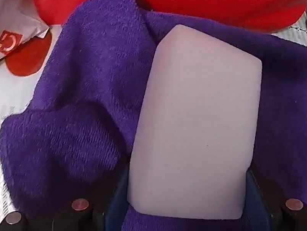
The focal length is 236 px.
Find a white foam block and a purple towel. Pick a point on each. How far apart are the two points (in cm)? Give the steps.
White foam block: at (195, 124), depth ≈ 9.4 cm
Purple towel: at (304, 109), depth ≈ 18.5 cm
Difference across the image ≈ 9.9 cm
Depth difference = 18.5 − 9.4 = 9.1 cm
Straight-line distance = √(difference across the image² + depth difference²) = √(9.9² + 9.1²) = 13.4 cm
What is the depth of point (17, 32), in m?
0.144
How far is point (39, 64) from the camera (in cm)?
14.8
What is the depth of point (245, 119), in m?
0.105
